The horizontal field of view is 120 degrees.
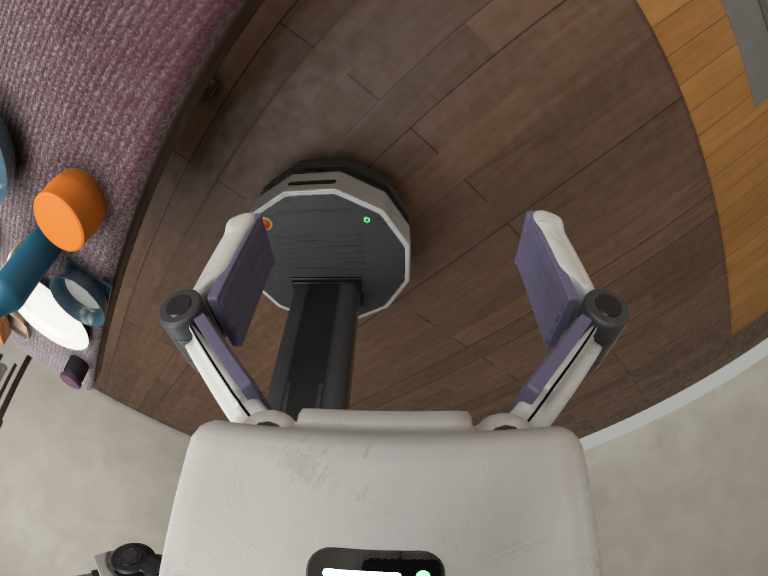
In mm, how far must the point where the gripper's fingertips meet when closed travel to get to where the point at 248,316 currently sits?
60

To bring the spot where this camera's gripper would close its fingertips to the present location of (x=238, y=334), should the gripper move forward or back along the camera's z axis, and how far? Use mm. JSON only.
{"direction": "back", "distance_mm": 23}

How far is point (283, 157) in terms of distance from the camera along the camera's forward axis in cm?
114.9

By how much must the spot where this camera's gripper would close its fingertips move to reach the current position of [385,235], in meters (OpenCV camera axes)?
(0.001, -0.133, 0.926)

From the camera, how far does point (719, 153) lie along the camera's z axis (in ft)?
3.147

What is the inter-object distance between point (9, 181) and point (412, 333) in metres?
1.679

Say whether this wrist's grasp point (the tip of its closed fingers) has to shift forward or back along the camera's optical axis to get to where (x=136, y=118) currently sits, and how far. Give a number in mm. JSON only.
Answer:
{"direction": "forward", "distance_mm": 181}

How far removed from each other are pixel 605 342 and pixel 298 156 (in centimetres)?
120.2

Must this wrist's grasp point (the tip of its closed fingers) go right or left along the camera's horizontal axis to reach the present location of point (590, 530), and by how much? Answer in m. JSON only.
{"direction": "right", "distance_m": 0.028}

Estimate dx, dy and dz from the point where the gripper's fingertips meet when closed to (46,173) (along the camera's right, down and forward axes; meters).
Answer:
(-0.491, -0.145, 0.216)

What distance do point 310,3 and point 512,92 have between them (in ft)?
2.127

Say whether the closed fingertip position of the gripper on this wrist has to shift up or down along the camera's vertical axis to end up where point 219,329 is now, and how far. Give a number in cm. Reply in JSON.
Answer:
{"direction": "down", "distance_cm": 3.3}

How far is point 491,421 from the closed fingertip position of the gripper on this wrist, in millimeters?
83

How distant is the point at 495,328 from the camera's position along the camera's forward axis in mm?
1757

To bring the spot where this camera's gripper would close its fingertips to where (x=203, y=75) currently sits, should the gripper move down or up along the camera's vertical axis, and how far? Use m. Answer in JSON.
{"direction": "up", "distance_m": 0.208}

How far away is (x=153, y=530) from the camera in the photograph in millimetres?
2397

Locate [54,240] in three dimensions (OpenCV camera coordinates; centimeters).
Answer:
(-45.8, -6.6, 36.1)

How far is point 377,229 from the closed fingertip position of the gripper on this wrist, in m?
0.924

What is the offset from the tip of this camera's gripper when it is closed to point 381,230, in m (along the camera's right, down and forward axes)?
(-0.011, -0.146, 0.914)

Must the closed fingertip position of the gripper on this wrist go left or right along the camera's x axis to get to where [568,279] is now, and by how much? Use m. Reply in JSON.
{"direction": "right", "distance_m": 0.050}
